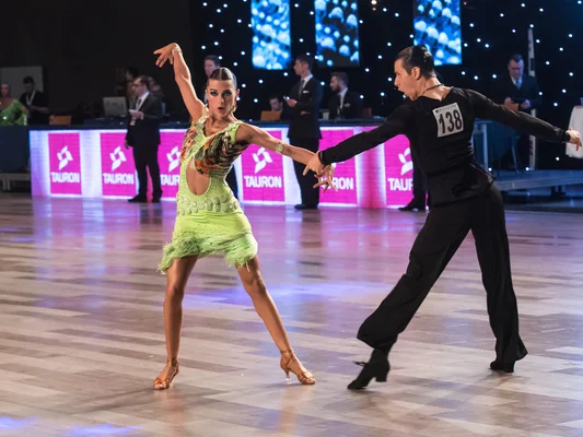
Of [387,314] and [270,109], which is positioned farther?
[270,109]

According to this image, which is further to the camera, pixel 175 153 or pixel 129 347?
pixel 175 153

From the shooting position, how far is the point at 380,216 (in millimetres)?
15393

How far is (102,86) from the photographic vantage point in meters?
26.4

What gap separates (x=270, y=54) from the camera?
23123 millimetres

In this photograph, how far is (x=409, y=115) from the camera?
6.07 meters

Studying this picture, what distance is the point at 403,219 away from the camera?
14.9 metres

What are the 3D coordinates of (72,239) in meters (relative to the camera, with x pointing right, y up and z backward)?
(-2.39, -0.23, -13.92)

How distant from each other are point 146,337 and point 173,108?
17.1 m

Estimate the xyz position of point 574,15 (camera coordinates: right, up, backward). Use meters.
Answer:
(4.29, 3.07, -19.41)

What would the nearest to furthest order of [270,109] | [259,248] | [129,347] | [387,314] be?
1. [387,314]
2. [129,347]
3. [259,248]
4. [270,109]

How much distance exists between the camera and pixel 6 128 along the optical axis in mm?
22409

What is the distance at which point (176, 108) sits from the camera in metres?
24.6

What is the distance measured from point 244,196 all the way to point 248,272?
12.0 meters

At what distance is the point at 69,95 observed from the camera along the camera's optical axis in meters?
27.0

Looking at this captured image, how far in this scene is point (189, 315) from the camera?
340 inches

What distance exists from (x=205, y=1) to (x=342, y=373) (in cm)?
1841

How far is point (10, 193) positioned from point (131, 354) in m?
15.7

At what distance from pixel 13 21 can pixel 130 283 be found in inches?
745

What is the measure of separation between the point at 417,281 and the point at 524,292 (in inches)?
126

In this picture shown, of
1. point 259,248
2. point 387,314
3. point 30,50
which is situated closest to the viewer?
point 387,314

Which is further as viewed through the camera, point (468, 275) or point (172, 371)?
point (468, 275)

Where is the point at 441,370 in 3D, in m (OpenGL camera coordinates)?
(0.76, -0.78, -6.51)
